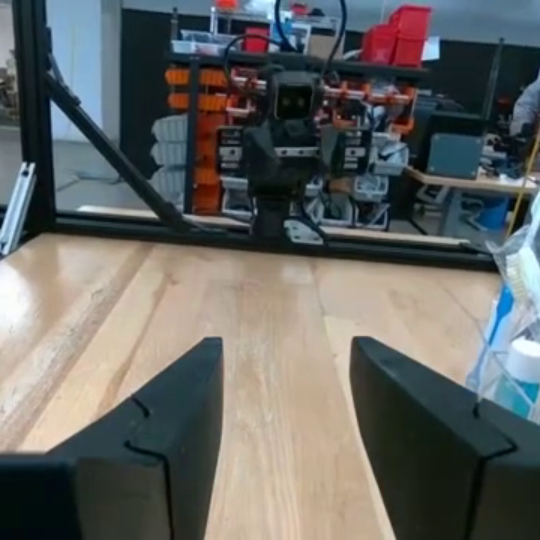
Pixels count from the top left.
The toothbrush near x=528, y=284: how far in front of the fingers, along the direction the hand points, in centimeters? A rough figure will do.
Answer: 16 centimeters from the fingertips.
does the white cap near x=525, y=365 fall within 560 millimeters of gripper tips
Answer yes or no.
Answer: Yes
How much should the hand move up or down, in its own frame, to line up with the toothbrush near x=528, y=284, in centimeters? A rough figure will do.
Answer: Move the gripper 5 centimeters down.
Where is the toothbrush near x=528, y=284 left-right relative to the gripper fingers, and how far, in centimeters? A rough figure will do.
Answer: Roughly 16 centimeters to the right.
